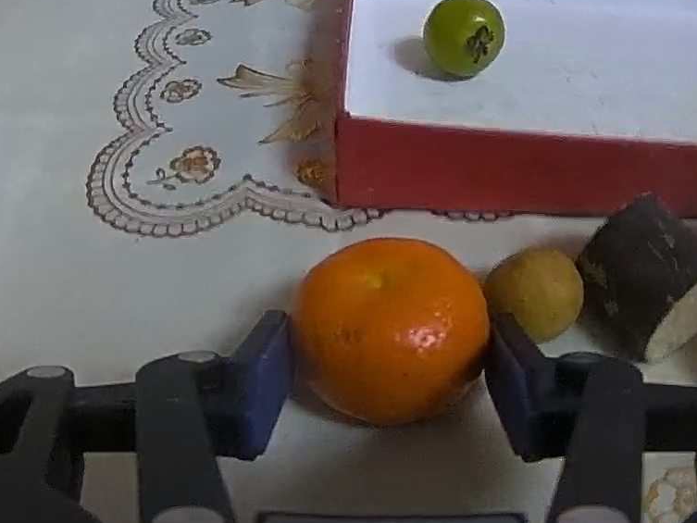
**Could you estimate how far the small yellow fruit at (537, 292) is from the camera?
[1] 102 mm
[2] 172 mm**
2

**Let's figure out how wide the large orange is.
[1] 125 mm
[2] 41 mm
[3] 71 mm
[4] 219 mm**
2

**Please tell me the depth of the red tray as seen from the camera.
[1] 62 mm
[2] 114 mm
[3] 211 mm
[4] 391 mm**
3

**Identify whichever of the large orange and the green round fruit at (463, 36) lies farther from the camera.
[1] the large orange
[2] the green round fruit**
2

